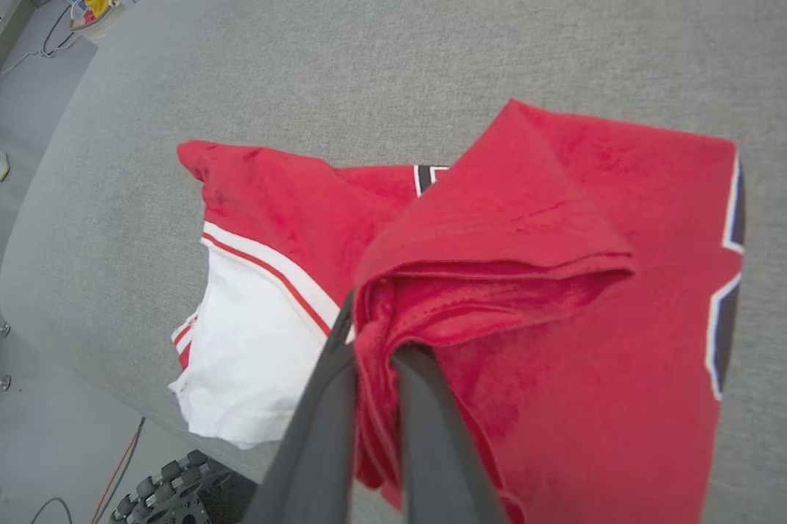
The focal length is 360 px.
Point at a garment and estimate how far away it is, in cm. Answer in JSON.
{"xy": [585, 425], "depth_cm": 13.7}
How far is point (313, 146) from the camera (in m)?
0.239
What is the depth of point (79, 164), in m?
0.397
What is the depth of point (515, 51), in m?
0.195
